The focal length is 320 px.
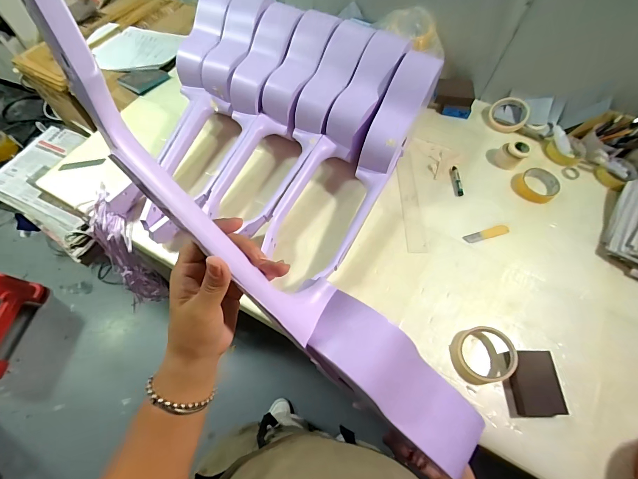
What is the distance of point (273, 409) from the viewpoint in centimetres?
111.5

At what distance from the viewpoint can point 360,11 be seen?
0.837 metres

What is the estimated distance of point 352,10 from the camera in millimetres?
847

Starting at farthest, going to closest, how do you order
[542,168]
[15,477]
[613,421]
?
1. [15,477]
2. [542,168]
3. [613,421]

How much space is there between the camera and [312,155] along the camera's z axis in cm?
65.1

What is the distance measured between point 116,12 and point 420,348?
4.262ft

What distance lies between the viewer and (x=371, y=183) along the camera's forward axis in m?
0.625

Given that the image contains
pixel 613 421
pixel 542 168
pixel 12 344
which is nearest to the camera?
pixel 613 421

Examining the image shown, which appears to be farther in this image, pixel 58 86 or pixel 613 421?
pixel 58 86

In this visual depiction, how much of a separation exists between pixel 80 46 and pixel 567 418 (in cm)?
70.6

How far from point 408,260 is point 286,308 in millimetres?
409

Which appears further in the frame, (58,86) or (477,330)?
(58,86)

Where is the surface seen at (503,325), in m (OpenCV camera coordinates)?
(0.338, 0.159, 0.588)

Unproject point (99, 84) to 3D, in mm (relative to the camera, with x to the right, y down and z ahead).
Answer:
(-122, -86, 177)

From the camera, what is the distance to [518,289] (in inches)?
23.48

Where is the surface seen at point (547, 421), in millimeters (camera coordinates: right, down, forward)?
(351, 280, 493)

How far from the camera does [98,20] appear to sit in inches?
38.95

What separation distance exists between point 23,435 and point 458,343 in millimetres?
1496

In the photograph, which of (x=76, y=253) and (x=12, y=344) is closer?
(x=76, y=253)

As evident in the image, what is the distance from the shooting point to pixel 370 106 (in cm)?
63.6

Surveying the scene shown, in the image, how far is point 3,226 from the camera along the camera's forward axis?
1.474 m

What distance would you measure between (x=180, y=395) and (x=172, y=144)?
1.830 feet

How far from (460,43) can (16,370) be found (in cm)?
182.6
